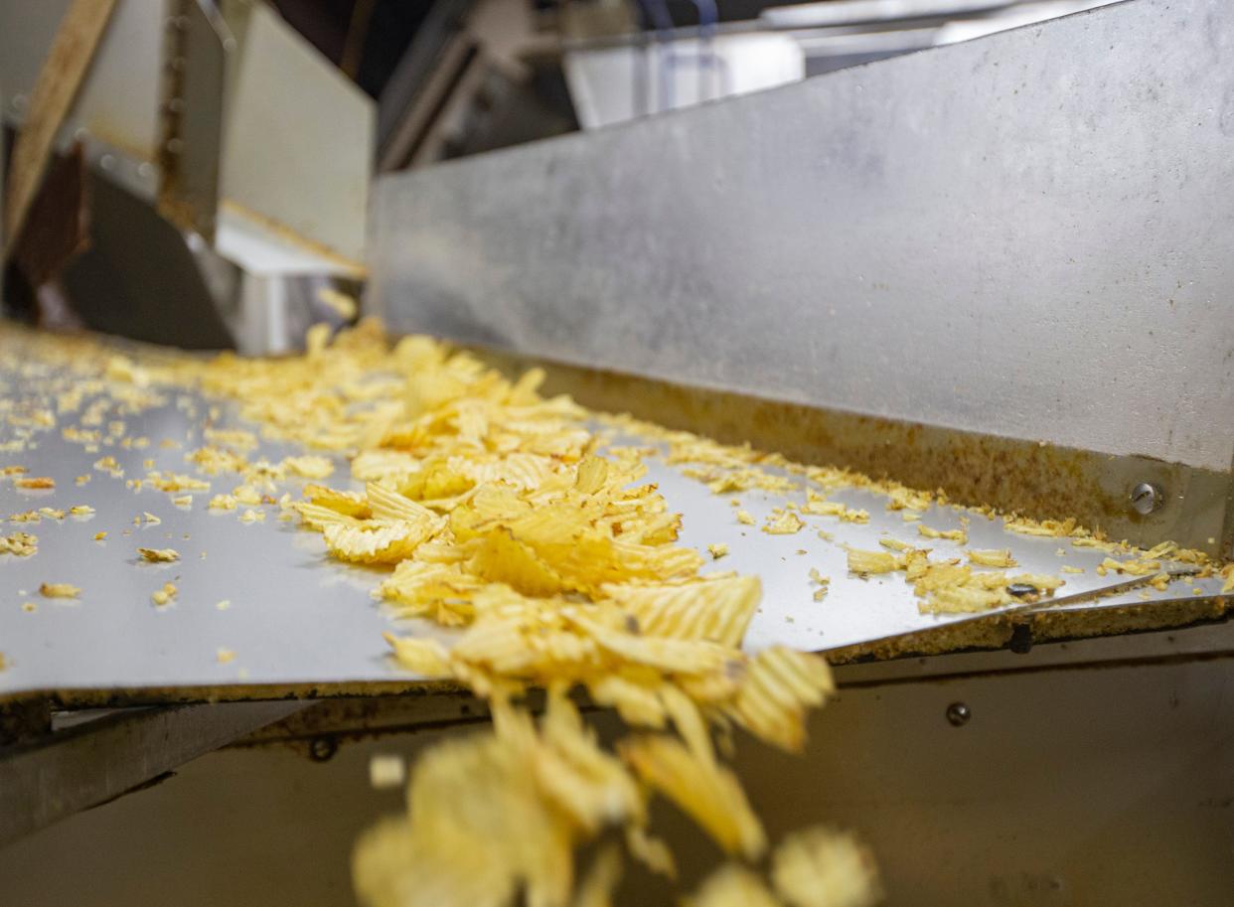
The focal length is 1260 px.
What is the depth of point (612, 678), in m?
0.396
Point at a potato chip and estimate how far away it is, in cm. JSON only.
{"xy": [697, 791], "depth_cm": 36.5}
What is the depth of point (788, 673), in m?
0.402
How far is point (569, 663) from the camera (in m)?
0.397
